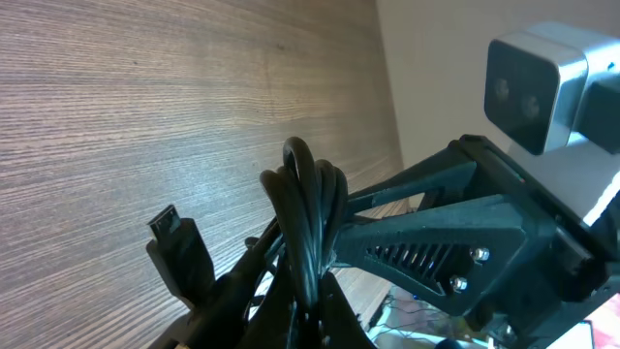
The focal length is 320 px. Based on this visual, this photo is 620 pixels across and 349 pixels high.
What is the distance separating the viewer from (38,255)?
214mm

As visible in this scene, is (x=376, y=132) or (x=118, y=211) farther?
(x=376, y=132)

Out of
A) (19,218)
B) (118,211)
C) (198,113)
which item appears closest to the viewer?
(19,218)

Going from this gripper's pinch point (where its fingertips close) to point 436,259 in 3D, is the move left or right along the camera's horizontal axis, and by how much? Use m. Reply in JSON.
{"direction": "right", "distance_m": 0.060}

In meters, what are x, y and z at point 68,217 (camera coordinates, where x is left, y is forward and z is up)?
(0.179, 0.229, -0.031)

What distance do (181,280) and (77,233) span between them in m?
0.181

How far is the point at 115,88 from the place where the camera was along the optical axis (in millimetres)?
264

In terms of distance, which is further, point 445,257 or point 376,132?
point 376,132

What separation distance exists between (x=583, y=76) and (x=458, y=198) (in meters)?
0.077

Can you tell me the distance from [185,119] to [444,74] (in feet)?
2.057

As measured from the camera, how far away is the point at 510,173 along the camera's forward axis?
0.504 ft

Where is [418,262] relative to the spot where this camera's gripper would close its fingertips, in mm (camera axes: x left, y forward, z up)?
(-52, 53, -7)

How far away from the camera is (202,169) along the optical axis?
0.328 metres

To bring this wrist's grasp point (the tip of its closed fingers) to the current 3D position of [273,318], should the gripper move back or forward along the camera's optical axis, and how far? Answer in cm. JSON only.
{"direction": "back", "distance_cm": 3.1}

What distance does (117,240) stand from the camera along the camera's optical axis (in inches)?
10.05

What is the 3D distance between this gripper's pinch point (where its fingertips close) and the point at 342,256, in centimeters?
5.1

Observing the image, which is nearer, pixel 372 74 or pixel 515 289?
pixel 515 289

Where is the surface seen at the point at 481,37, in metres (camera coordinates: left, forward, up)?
(-0.368, 0.668, 0.297)

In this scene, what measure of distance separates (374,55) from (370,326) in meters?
0.589

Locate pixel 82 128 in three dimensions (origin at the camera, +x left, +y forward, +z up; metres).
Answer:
(0.177, 0.241, 0.037)

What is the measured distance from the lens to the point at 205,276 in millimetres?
113

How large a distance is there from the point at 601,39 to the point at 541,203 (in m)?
0.069

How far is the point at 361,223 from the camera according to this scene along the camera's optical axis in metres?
0.142

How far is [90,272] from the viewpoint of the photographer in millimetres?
238

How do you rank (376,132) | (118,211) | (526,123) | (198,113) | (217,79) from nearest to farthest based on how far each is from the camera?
(526,123) < (118,211) < (198,113) < (217,79) < (376,132)

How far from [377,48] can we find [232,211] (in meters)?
0.578

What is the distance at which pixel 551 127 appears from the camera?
120 millimetres
